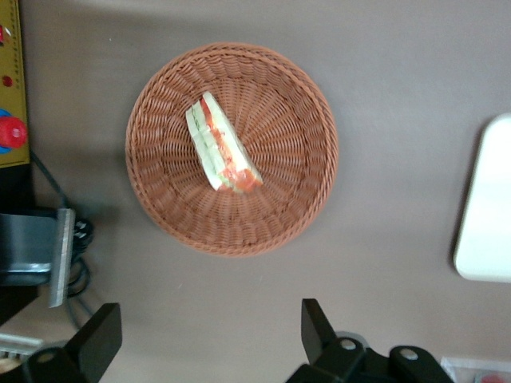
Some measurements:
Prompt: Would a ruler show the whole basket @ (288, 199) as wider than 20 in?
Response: No.

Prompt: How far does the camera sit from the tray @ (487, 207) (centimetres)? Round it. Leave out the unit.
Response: 50

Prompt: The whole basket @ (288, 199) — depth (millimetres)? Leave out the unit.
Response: 479

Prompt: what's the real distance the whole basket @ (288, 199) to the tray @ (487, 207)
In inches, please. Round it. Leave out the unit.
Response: 13

